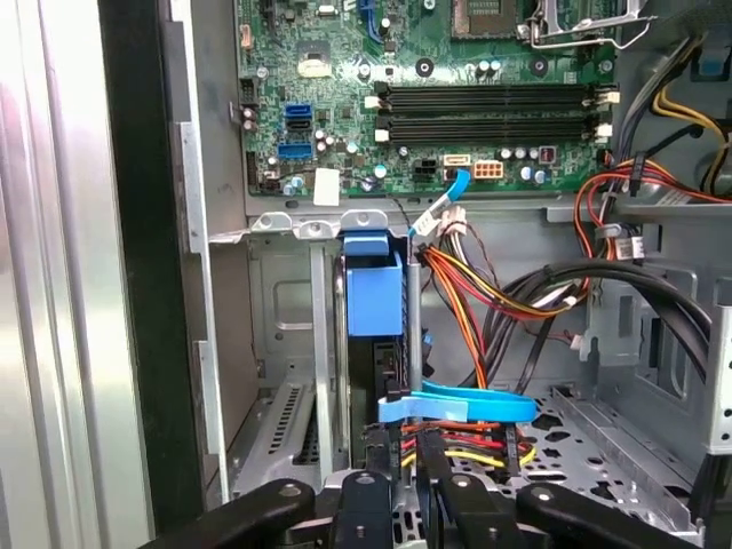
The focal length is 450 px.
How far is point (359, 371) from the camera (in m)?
0.185
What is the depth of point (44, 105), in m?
0.317
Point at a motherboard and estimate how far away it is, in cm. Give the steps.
Position in the image: (380, 96)
Opposite edges: (240, 98), (617, 98)
Apparent size = 617 − 240 = 377 px
Physical size ≈ 24.2 cm
Depth = focal length × physical size ÷ apparent size = 450 × 24.2 ÷ 377 = 28.9 cm
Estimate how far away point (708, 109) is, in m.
0.314
